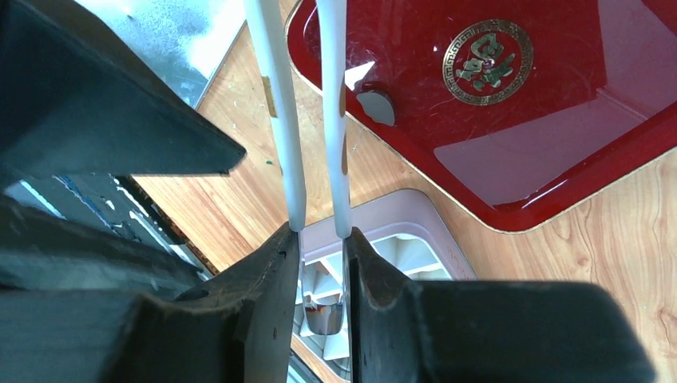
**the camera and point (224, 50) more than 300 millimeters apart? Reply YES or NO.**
NO.

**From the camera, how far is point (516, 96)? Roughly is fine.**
233 millimeters.

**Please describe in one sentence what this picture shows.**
The picture shows a close view past a black gripper holding a pair of white tweezer-like prongs above a light wooden surface, with a glossy red tray bearing a circular emblem and a pale container divided into compartments.

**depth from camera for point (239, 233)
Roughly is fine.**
372 millimeters.

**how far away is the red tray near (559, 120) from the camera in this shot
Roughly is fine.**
236 millimeters.

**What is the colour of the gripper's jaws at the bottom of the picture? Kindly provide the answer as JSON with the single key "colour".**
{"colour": "black"}

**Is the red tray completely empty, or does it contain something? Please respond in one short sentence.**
The red tray is not completely empty, as it holds a small dark grey piece near one edge.

